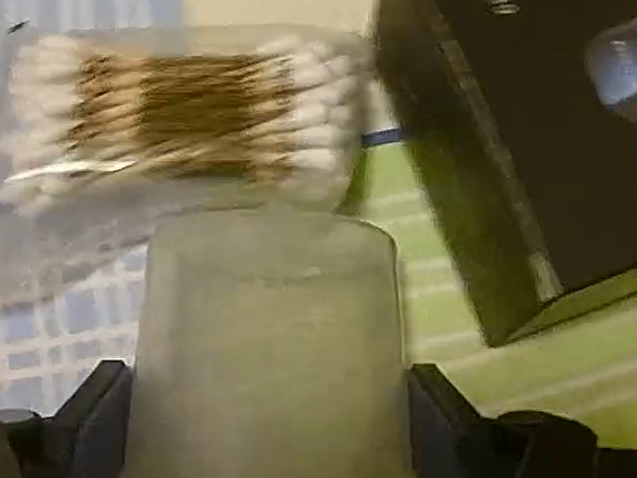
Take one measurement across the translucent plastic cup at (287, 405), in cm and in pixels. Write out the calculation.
Real size ≈ 4.4 cm
Endpoints: (131, 405), (406, 405)
Size in pixels = 406 - 131 = 275 px
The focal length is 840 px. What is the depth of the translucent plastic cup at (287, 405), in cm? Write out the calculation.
Depth = focal length * real size / size in pixels = 840 * 4.4 / 275 = 13.4 cm
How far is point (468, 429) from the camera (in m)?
0.105
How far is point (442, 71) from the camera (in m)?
0.156
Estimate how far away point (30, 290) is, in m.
0.176
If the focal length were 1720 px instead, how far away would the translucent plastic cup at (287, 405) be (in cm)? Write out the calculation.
Depth = focal length * real size / size in pixels = 1720 * 4.4 / 275 = 27.5 cm
